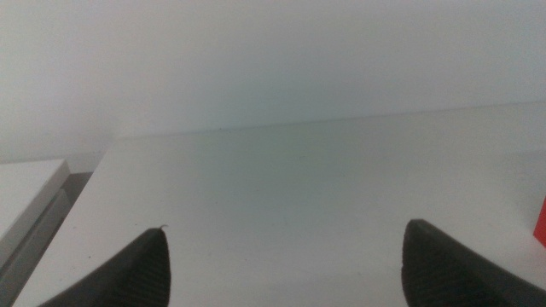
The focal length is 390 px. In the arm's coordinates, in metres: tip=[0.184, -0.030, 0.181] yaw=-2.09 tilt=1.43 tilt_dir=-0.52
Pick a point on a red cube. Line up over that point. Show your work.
Red cube: at (542, 223)
Spot straight below the gripper: below the picture
Error right in the picture ≈ 0.249 m
Error up in the picture ≈ 0.197 m
Picture right, in the arm's axes = (cos(yaw), sin(yaw)) = (cos(-2.09), sin(-2.09)) = (-0.496, -0.868)
Picture up, in the arm's axes = (-sin(yaw), cos(yaw)) = (0.868, -0.496)
Move = error right * picture right + error up * picture up = 0.249 * (-0.496, -0.868) + 0.197 * (0.868, -0.496) = (0.047, -0.314) m
Target = tip + move = (0.184, -0.030) + (0.047, -0.314) = (0.231, -0.344) m
Distance to move = sqrt(0.047^2 + (-0.314)^2) = 0.317 m
Lined up before the move (within 0.02 m)? 0.317 >= 0.02, so no
